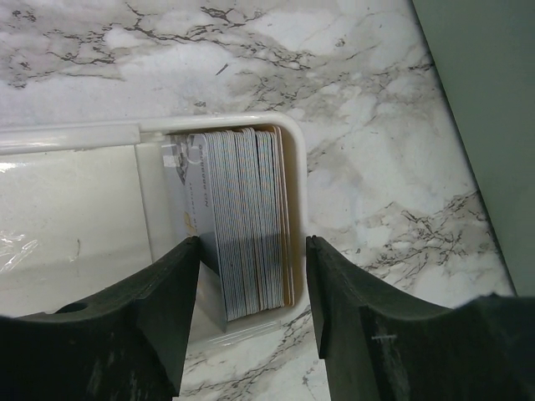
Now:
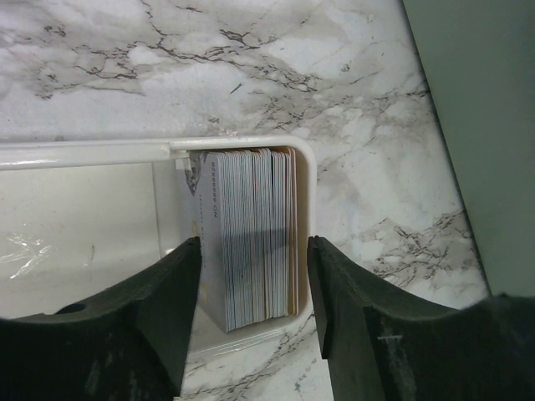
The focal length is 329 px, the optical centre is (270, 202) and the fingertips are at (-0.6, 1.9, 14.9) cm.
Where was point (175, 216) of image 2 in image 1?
[163, 206]
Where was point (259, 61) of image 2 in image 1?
[245, 39]
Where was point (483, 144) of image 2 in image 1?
[494, 117]
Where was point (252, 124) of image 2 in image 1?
[241, 107]
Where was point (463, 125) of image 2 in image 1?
[471, 98]
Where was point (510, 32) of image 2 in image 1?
out of view
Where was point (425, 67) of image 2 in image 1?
[428, 37]
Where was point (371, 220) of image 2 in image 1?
[376, 204]
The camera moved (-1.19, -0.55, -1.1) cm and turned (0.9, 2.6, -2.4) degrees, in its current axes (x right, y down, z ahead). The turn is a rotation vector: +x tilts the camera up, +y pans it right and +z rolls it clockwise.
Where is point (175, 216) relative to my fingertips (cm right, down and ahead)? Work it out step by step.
Same point in image 1: (163, 206)
Lens distortion: small
With the camera's turn undone = (163, 206) rotated by (-0.9, -2.6, 2.4) degrees = (146, 206)
Shift in x = 146 − 175 = -29 px
Pixels from centre = 146 − 270 = -124 px
Depth = (focal length × move right − pixels from centre × move ahead) ÷ shift = (329 × (-1.19) − (-124) × (-1.1)) ÷ (-29) = (-391.51 − 136.4) ÷ (-29) = -527.91 ÷ (-29) = 18.2 cm
Right of the camera = (x − centre x) × depth ÷ focal length = (175 − 270) × 18.2 ÷ 329 = -5.3 cm
Down from the camera = (y − centre y) × depth ÷ focal length = (216 − 202) × 18.2 ÷ 329 = 0.8 cm
Offset = (right, down, depth) − fingertips = (-5.3, 0.8, 18.2) − (-0.6, 1.9, 14.9) = (-4.7, -1.1, 3.3) cm
If I closed now, would that point be between the fingertips? no
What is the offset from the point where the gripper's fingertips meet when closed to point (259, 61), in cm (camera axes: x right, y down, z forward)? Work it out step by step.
Same point in image 1: (245, 39)
Lens distortion: small
With the camera's turn undone = (245, 39) rotated by (-0.9, -2.6, 2.4) degrees = (237, 44)
Shift in x = 237 − 259 = -22 px
Pixels from centre = 237 − 270 = -33 px
Depth = (focal length × move right − pixels from centre × move ahead) ÷ shift = (329 × (-1.19) − (-33) × (-1.1)) ÷ (-22) = (-391.51 − 36.3) ÷ (-22) = -427.81 ÷ (-22) = 19.4 cm
Right of the camera ≈ -0.6 cm
Down from the camera ≈ -8.5 cm
Offset = (right, down, depth) − fingertips = (-0.6, -8.5, 19.4) − (-0.6, 1.9, 14.9) = (0.0, -10.4, 4.5) cm
If I closed now, would that point be between the fingertips? no
